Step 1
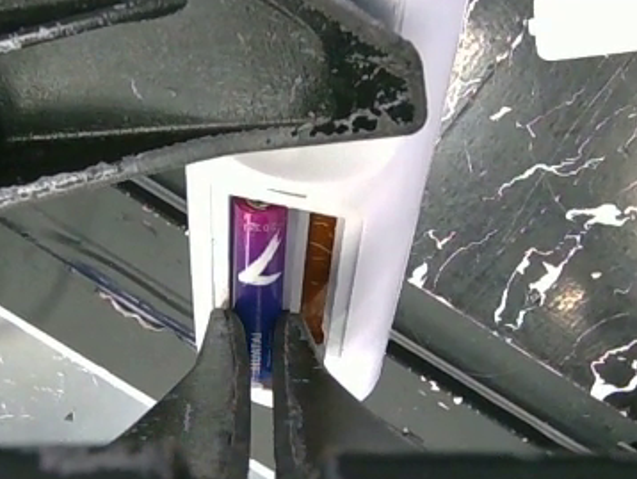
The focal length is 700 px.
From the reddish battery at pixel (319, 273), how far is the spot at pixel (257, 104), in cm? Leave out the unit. 4.4
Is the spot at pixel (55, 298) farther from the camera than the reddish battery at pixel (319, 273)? Yes
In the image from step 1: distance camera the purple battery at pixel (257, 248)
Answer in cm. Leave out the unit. 12.9
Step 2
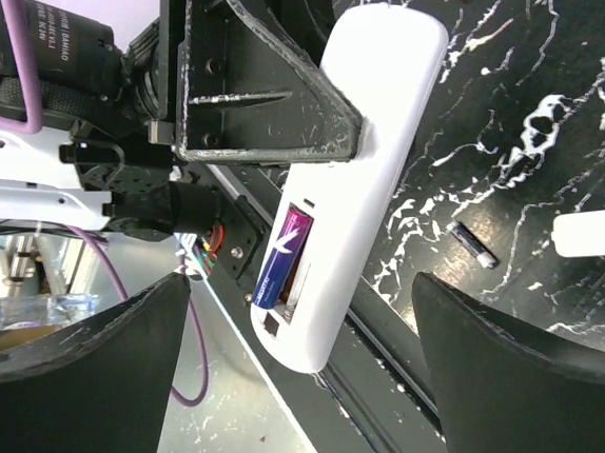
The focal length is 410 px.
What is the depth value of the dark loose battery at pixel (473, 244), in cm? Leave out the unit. 30.4
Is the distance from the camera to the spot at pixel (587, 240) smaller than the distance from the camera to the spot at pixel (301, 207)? No
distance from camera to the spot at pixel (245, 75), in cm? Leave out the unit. 16.6
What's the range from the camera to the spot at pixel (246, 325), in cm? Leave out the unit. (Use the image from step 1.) 13.8
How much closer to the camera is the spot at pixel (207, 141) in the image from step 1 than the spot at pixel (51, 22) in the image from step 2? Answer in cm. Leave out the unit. 10.2
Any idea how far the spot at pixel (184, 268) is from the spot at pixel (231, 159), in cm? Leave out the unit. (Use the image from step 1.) 25.2
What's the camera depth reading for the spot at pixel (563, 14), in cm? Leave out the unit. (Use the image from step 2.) 27.8
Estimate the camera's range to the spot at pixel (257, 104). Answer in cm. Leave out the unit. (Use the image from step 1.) 9.9
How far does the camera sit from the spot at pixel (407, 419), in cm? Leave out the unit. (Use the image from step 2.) 33.6
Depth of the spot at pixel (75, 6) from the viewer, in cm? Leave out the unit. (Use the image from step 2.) 56.7
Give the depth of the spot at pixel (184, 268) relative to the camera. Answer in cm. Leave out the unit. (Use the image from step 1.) 36.2
